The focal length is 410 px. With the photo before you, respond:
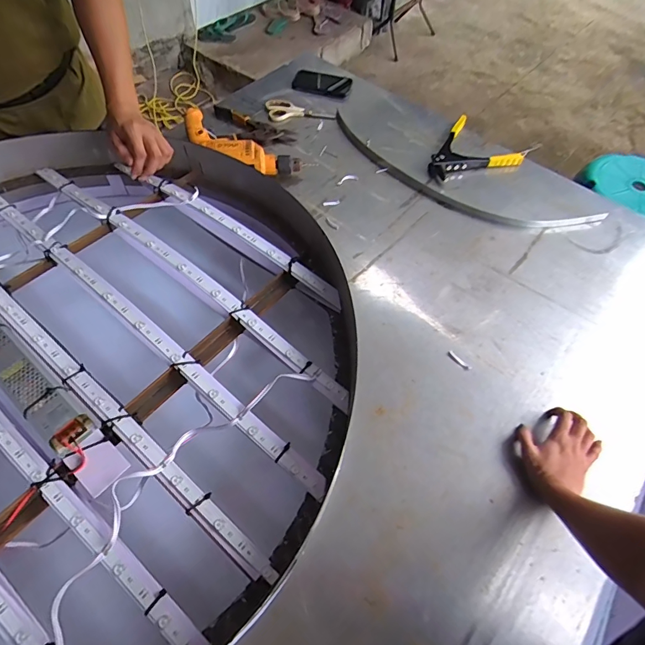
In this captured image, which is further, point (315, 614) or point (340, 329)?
point (340, 329)

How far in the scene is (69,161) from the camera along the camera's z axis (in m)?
0.836

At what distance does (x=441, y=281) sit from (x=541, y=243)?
0.261m

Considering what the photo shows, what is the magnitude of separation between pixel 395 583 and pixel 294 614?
0.140m

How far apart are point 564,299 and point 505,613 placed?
1.828ft

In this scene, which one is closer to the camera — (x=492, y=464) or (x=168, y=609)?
(x=168, y=609)

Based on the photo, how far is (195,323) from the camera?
2.432 feet

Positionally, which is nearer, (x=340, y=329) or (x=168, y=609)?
(x=168, y=609)

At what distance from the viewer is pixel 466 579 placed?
0.561 meters

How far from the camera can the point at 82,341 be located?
2.442 ft

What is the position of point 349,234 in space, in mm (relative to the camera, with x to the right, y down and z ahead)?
(59, -193, 905)

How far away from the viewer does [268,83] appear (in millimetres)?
1239

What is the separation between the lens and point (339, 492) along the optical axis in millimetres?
604

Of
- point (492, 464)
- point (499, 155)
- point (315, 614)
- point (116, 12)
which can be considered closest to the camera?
point (315, 614)

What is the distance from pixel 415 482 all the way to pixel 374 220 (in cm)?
56.3

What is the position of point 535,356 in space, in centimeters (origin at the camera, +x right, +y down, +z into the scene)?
(38.4, 6.1, 74.3)

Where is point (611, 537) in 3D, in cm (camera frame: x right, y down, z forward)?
(30.6, 22.8, 43.6)

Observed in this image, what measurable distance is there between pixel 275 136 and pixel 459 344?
0.712 m

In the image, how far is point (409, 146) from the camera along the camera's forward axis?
3.630 ft

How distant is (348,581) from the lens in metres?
0.549

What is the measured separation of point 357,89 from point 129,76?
0.767 m

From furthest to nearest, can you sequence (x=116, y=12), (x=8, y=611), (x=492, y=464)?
1. (x=116, y=12)
2. (x=492, y=464)
3. (x=8, y=611)

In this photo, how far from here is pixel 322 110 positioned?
3.783 feet
